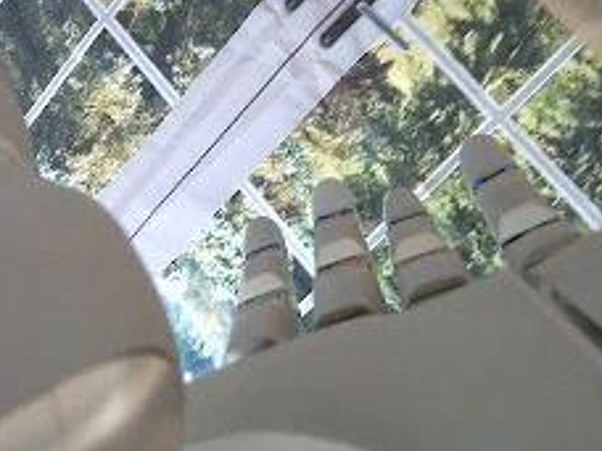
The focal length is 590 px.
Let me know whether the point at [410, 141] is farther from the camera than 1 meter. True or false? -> False
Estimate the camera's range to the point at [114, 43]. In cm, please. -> 57.8 centimeters
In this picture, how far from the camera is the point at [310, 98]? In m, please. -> 0.536 meters
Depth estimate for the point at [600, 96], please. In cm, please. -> 50.1 centimeters
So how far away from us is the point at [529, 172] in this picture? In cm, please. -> 51.5 centimeters
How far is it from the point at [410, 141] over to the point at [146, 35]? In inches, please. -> 10.9 inches
